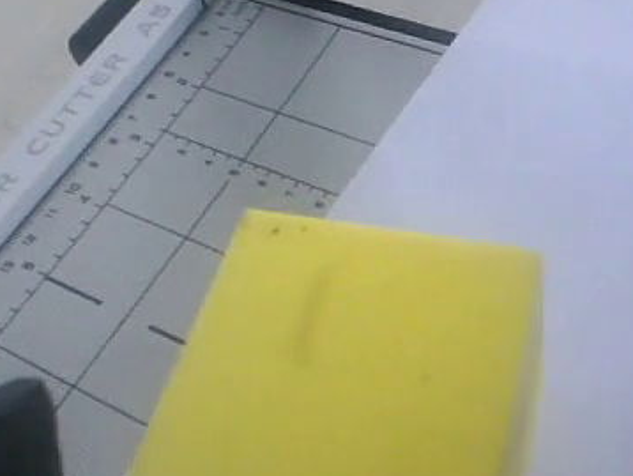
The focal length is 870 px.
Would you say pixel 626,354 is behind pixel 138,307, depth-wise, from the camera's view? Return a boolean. False
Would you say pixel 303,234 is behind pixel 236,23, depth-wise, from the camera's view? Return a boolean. False
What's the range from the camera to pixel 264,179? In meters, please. Approximately 0.258 meters
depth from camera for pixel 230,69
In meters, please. Approximately 0.285 meters
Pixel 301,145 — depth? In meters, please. Approximately 0.263 meters
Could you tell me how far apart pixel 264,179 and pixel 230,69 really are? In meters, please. Approximately 0.048 meters
